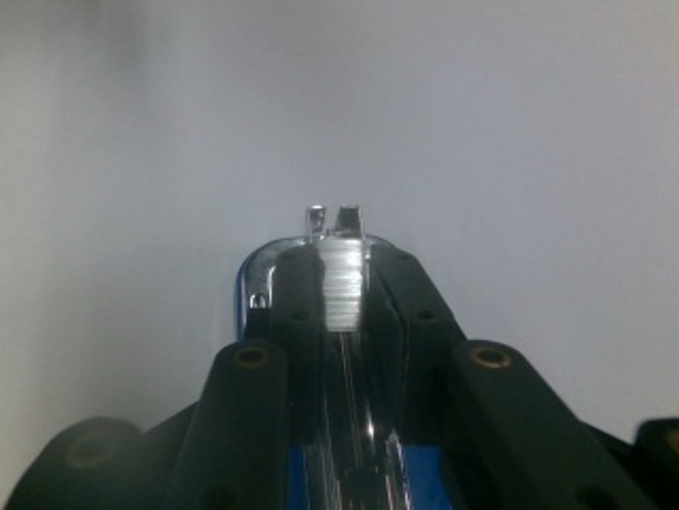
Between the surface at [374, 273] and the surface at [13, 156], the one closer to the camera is the surface at [374, 273].
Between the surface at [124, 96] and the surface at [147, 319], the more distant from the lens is the surface at [124, 96].
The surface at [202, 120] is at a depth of 18.6 centimeters.
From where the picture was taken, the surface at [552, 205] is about 18.5 centimeters away.
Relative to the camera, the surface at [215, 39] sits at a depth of 20.8 centimeters.
